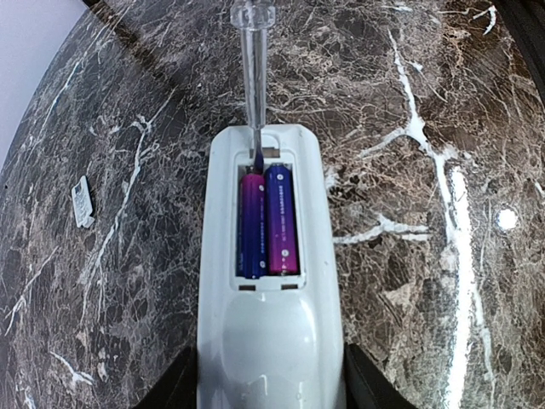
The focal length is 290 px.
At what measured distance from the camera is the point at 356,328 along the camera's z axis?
0.473ft

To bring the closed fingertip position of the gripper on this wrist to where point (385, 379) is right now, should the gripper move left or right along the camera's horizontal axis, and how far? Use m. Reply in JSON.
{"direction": "right", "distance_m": 0.030}

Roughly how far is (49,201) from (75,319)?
14.3cm

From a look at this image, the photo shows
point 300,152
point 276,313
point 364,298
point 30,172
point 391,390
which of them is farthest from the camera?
point 30,172

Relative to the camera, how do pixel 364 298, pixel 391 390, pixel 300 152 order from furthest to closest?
1. pixel 364 298
2. pixel 300 152
3. pixel 391 390

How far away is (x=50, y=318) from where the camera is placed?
0.218 metres

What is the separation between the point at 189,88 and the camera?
9.59 inches

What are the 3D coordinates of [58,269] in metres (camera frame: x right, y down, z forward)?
(-0.202, 0.063, 0.231)

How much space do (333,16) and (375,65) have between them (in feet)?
0.243

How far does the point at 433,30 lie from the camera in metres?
0.186

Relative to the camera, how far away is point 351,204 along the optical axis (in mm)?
167

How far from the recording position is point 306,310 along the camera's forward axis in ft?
0.285

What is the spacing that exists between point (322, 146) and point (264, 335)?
13.3 cm

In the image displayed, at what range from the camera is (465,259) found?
135mm

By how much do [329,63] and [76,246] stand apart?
0.271 m

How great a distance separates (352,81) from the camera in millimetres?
193

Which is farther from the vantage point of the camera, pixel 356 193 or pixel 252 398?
pixel 356 193

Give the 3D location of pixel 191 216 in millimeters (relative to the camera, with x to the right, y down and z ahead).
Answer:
(-52, 7, 199)

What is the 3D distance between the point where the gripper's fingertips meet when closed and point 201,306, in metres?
0.031

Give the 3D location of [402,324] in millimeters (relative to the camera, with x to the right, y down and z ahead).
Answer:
(74, 64, 137)

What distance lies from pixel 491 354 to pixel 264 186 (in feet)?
0.508

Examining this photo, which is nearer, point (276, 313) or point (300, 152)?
point (276, 313)

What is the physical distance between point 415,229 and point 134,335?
20.0 cm

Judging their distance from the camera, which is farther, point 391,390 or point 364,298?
point 364,298

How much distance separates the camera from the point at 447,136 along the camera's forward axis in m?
0.159

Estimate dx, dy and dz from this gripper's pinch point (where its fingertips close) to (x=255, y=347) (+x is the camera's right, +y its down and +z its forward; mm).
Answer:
(-5, -11, -11)

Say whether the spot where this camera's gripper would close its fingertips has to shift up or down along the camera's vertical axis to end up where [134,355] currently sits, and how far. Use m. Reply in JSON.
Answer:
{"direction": "down", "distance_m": 0.055}
